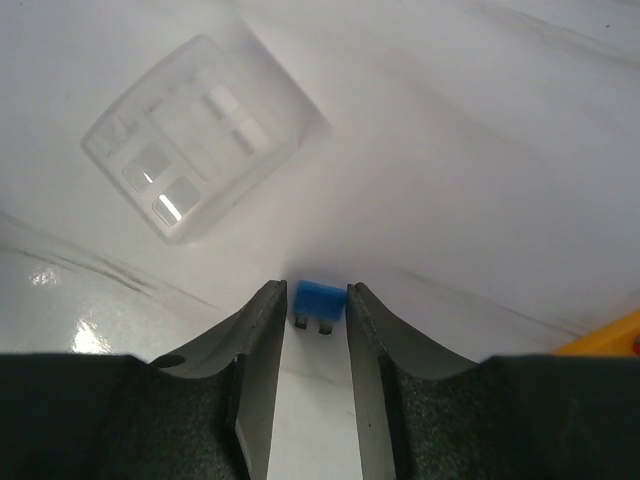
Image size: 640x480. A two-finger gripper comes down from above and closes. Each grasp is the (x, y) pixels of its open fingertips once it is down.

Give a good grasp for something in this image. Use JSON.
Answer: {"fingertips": [[109, 215], [265, 55]]}

